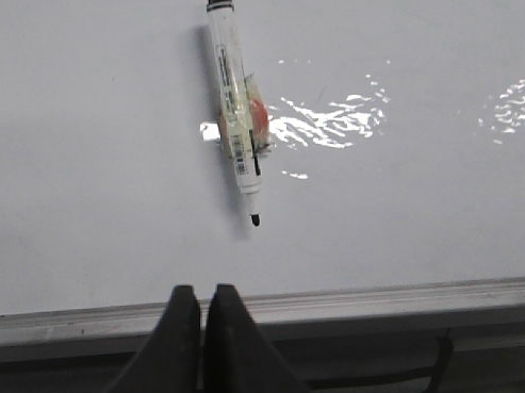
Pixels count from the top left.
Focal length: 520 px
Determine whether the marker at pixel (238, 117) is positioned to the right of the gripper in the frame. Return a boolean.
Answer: true
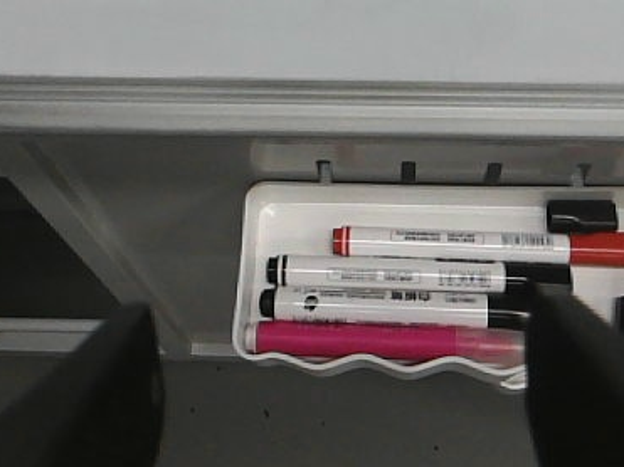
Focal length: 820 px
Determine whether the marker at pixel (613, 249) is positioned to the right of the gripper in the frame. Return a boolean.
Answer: true
